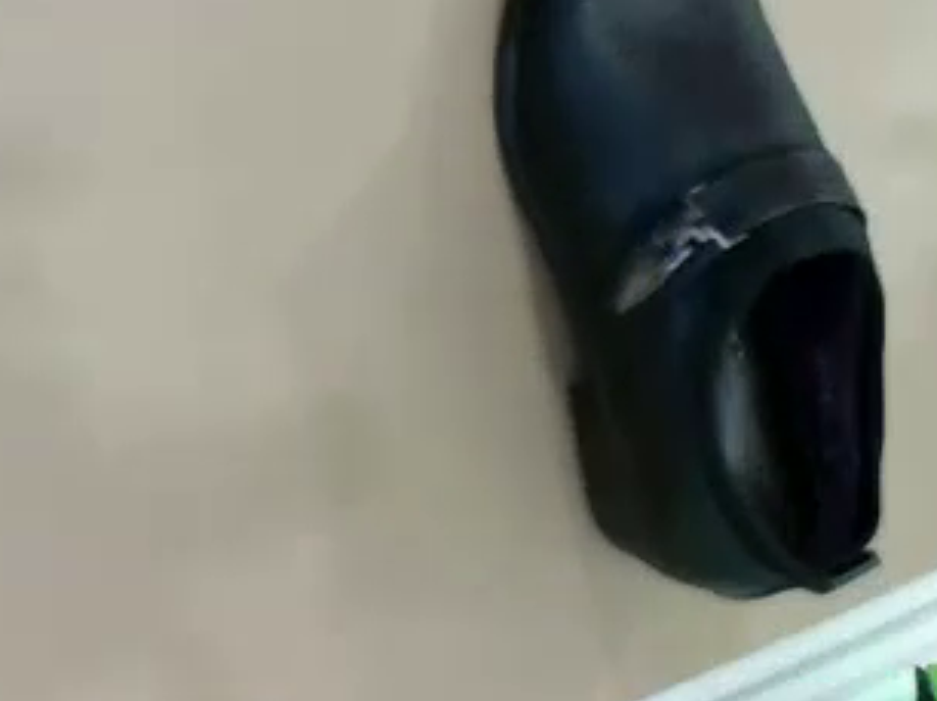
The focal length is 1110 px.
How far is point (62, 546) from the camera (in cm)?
30.1
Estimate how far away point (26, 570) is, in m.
0.29
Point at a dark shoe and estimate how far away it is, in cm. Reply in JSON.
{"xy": [684, 197], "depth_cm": 32.4}
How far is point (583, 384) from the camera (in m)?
0.39
